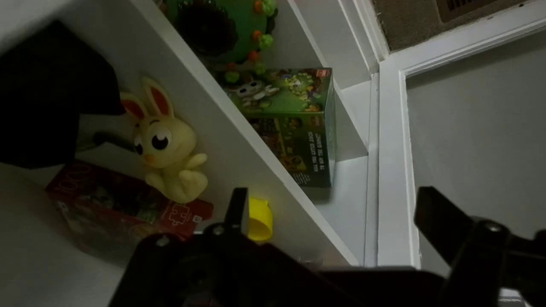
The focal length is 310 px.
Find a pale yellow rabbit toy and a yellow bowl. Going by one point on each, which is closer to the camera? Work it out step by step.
Pale yellow rabbit toy: at (164, 137), depth ~ 28.1 cm
Yellow bowl: at (260, 216), depth ~ 35.9 cm
Compare the depths: 28.1 < 35.9
Closer to the camera: pale yellow rabbit toy
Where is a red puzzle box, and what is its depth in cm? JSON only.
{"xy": [114, 210], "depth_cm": 38.2}
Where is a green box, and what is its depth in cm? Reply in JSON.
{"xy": [283, 98], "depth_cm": 50.0}
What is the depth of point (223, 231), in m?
0.11
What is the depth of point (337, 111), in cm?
60.6
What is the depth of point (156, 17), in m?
0.23
